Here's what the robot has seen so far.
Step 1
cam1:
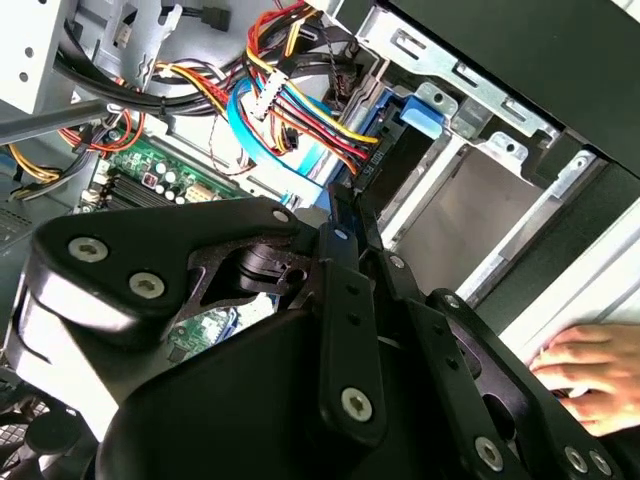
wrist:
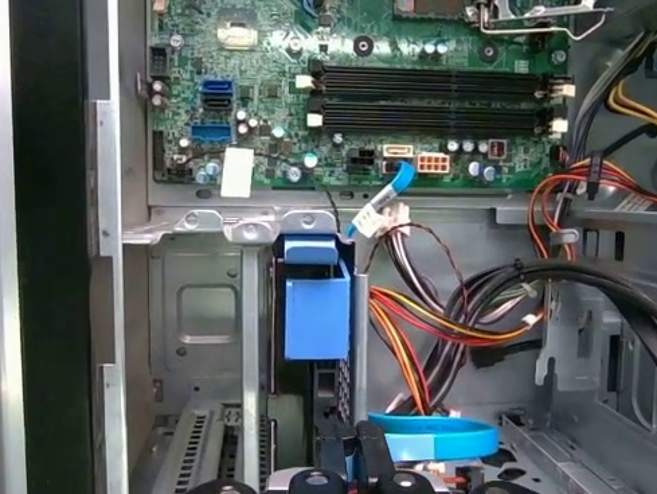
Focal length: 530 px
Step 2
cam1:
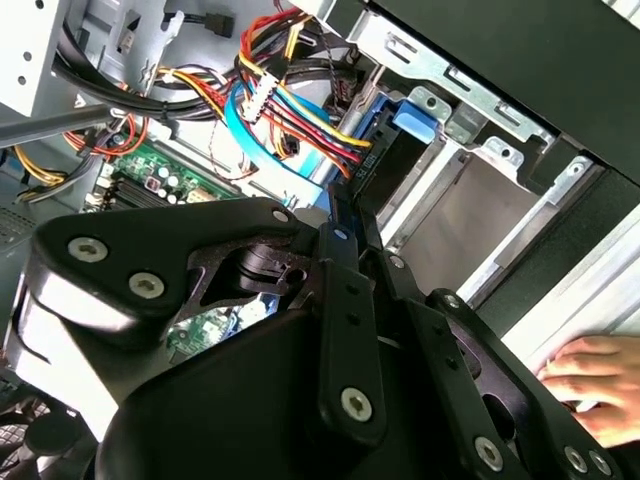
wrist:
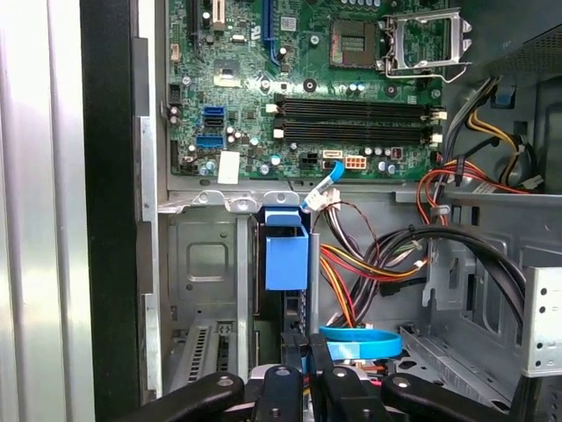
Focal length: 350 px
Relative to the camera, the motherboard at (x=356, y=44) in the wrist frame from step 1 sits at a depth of 30.2 centimeters.
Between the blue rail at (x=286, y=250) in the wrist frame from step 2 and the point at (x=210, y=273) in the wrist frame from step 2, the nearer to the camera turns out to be the blue rail at (x=286, y=250) in the wrist frame from step 2.
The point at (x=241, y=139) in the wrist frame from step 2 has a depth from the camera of 29.6 centimeters.
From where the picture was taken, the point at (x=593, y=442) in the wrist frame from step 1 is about 30.1 centimeters away.
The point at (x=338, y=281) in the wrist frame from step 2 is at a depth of 26.3 centimeters.
